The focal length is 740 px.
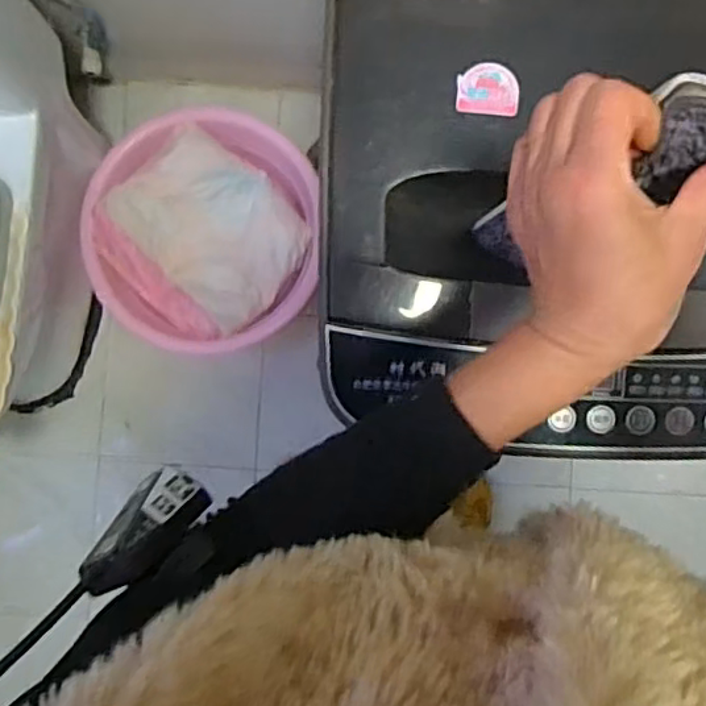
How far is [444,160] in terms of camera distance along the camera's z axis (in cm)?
59.6

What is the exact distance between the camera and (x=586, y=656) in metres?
0.24

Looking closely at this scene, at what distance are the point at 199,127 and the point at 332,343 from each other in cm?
83.5

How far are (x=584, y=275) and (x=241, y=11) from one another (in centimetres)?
108.3

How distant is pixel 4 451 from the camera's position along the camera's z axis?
1383 millimetres

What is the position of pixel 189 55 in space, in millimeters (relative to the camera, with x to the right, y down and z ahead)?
(-294, -532, 1329)

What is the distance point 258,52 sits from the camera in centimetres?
129.2

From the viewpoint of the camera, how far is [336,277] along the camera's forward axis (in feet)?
1.98

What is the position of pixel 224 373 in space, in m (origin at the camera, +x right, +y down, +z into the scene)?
(-0.245, 0.039, 1.416)

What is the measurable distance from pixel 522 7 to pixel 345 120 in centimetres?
18.1

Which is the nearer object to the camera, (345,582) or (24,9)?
(345,582)

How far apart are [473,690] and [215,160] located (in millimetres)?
1193

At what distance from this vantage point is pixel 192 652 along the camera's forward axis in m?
0.24

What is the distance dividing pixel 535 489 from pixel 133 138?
0.94 metres

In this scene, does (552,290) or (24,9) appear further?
(24,9)

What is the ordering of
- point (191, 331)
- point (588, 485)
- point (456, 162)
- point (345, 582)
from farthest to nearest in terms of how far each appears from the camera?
1. point (588, 485)
2. point (191, 331)
3. point (456, 162)
4. point (345, 582)

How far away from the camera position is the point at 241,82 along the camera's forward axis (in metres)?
1.39

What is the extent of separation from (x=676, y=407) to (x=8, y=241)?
0.85 m

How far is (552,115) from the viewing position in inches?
13.15

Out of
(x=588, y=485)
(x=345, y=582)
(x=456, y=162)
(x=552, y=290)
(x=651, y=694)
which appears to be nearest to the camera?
(x=651, y=694)

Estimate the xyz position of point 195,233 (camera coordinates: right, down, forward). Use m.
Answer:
(-0.285, -0.216, 1.343)

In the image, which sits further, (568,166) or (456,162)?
(456,162)

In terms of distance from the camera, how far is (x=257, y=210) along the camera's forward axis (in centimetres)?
134.6
